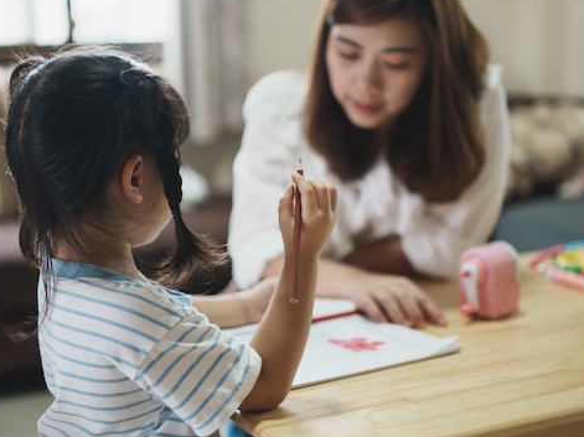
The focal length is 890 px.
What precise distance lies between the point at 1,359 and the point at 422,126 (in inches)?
57.9

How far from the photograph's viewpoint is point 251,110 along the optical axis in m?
1.73

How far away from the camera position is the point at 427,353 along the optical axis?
44.9 inches

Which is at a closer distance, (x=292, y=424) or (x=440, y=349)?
(x=292, y=424)

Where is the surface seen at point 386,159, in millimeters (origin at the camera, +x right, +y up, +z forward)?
(179, 113, 1700)

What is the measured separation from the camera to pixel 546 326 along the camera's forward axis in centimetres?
128

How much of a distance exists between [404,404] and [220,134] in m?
2.79

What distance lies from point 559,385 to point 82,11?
2884 millimetres

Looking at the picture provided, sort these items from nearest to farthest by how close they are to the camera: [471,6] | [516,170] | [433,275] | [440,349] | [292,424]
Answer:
[292,424] < [440,349] < [433,275] < [516,170] < [471,6]

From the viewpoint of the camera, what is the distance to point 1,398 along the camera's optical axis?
255 centimetres

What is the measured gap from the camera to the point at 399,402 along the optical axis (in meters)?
0.98

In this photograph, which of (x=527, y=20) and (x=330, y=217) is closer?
(x=330, y=217)

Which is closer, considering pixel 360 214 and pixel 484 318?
pixel 484 318

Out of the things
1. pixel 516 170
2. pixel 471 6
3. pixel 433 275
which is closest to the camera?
pixel 433 275

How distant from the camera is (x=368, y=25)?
151 cm

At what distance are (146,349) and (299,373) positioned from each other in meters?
0.26

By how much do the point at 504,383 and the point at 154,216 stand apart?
446 millimetres

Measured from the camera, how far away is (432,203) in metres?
1.69

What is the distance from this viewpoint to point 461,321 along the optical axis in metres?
1.31

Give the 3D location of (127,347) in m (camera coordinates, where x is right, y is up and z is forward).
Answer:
(-0.16, -0.13, 0.87)

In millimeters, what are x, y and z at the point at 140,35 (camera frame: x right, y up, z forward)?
(-611, 742, 3583)

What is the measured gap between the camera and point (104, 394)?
892 mm

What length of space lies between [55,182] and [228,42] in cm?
272
